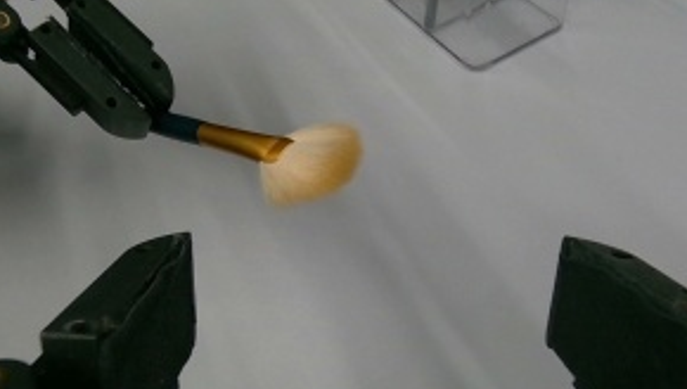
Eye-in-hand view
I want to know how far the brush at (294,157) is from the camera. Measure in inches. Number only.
4.9
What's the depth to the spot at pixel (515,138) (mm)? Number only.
247
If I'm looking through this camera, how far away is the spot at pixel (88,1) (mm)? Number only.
157
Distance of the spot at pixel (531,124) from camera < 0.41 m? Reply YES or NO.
YES
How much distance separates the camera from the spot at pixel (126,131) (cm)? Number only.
15.9
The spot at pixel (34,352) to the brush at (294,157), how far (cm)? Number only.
18.2
